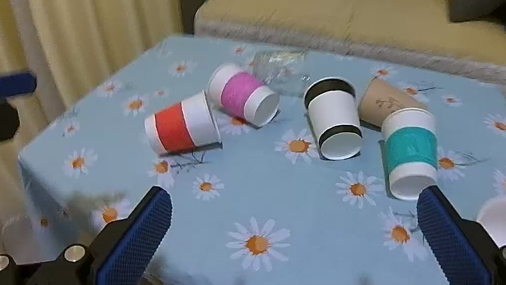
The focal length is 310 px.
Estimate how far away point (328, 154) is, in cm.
38.4
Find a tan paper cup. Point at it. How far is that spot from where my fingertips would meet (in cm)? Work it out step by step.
Where the fingertips would meet: at (294, 190), depth: about 12.9 cm
Tan paper cup: at (382, 98), depth: about 40.6 cm
Ahead = object depth - fingertip depth = 40.6 - 12.9 = 27.7 cm
Right of the fingertips: about 12.3 cm
Down from the fingertips: about -4.8 cm
Straight-line distance = sqrt(ahead^2 + right^2 + down^2) = sqrt(27.7^2 + 12.3^2 + (-4.8)^2) = 30.7 cm
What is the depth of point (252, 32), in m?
1.01
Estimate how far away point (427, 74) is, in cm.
57.1
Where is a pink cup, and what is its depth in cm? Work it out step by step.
Location: (233, 89)
Edge pixels: (212, 75), (272, 117)
Apparent size = sqrt((272 - 212)^2 + (117 - 75)^2) = 73 px
True size: about 11.0 cm
Distance from the camera = focal length * true size / apparent size = 310 * 11.0 / 73 = 46.7 cm
